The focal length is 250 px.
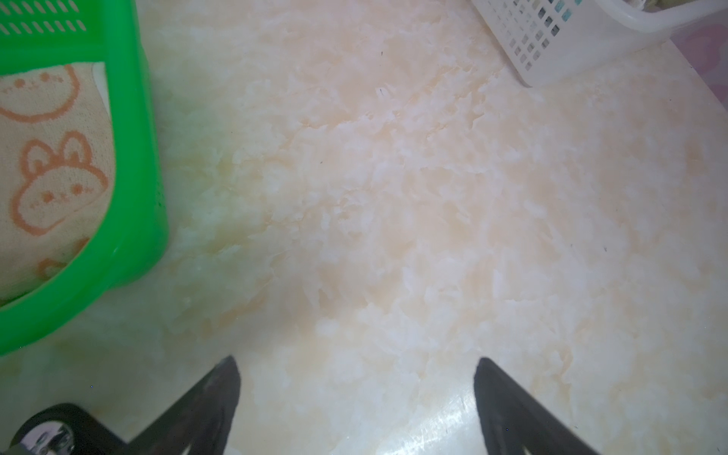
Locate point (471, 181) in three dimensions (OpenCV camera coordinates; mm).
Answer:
(115, -42, 252)

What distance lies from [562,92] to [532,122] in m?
0.068

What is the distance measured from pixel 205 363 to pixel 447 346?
0.182 metres

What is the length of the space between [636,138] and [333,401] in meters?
0.431

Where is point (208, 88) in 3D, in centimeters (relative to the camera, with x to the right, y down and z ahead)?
(-13.4, -11.9, 23.3)

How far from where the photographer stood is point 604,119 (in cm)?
30.5

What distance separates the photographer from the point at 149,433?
6.3 cm

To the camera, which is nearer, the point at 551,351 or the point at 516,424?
the point at 516,424

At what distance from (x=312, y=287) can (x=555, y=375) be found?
0.711 feet

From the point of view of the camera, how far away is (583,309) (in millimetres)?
235

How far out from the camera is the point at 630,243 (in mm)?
263

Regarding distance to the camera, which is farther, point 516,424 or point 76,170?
point 76,170

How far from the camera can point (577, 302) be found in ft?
0.775

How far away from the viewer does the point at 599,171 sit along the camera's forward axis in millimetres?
282

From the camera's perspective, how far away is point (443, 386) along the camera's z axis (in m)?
0.199

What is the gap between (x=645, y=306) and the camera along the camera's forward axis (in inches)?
9.69
